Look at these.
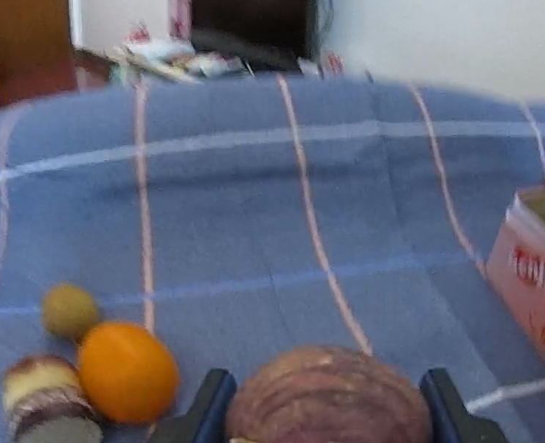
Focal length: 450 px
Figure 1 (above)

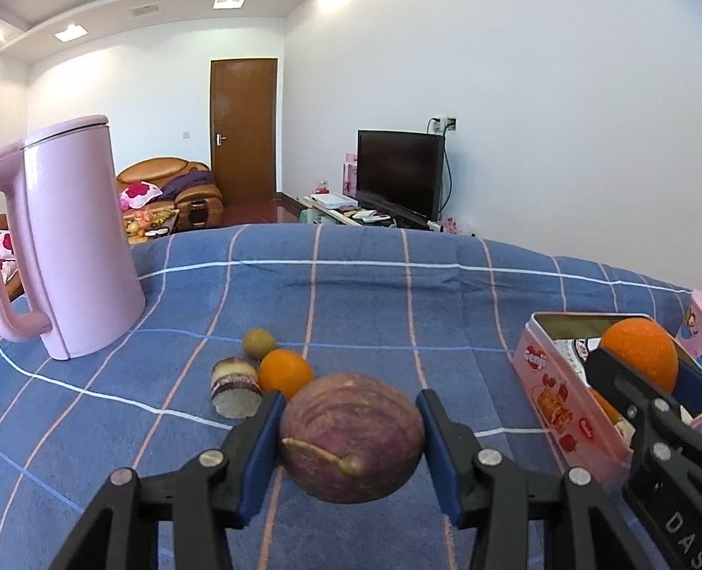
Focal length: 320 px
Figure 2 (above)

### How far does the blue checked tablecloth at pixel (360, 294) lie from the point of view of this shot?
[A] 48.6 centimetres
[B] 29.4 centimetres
B

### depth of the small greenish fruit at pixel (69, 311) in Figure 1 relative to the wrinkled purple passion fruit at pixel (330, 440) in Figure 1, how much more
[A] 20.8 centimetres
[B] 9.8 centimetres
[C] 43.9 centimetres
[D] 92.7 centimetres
B

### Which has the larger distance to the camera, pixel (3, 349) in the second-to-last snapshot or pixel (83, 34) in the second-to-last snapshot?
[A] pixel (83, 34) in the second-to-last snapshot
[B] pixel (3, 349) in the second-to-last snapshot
A

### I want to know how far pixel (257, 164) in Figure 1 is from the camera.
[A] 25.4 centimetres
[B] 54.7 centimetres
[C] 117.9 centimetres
A

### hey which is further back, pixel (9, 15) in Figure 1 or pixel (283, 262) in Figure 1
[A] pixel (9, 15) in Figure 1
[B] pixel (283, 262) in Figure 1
A

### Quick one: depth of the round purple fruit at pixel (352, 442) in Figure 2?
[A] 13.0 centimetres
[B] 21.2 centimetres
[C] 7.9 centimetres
C

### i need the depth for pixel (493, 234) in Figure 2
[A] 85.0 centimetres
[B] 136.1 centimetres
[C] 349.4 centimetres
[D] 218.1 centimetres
B

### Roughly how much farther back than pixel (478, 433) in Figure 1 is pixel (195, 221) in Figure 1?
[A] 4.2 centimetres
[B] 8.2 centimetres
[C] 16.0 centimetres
C

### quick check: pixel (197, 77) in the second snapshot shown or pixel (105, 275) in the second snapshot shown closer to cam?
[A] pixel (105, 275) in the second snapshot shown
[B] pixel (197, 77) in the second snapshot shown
A

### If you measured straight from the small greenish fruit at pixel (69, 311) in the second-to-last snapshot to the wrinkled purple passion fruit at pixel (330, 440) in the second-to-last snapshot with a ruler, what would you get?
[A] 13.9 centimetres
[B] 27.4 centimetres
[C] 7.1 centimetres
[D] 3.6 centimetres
A

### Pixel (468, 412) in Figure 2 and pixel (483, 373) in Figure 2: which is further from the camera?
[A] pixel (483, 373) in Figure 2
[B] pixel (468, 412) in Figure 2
A

